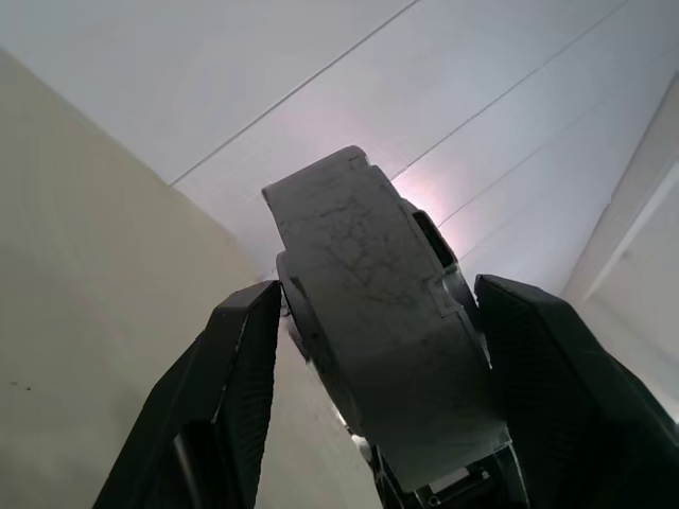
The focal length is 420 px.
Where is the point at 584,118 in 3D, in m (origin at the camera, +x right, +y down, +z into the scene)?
(0.567, -0.323, 0.948)

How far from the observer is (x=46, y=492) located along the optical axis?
0.469 ft

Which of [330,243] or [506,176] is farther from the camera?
[506,176]

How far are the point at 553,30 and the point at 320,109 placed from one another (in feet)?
1.62

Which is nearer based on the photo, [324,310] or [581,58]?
[324,310]

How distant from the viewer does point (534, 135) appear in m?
0.93

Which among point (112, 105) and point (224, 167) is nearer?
point (112, 105)

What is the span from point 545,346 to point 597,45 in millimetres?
1026

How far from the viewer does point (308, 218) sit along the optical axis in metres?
0.11

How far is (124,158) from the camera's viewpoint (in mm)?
519

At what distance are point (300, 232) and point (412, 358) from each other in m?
0.04

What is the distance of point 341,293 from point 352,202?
0.091ft

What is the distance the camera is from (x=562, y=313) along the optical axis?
73mm

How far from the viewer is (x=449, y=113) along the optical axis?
82.1 centimetres

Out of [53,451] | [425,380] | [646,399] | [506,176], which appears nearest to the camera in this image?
[646,399]

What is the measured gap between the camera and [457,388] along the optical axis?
8.5 cm

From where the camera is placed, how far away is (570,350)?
0.214 ft

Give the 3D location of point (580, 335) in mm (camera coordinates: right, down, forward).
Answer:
(40, 13, 68)

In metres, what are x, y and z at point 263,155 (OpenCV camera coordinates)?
(-0.130, -0.176, 0.713)

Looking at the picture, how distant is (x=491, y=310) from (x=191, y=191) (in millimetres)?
677

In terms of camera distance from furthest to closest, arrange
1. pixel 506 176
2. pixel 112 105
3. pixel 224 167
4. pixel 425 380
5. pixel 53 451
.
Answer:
pixel 506 176 → pixel 224 167 → pixel 112 105 → pixel 53 451 → pixel 425 380

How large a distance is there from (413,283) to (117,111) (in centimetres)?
56.9

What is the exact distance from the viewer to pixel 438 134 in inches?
33.26
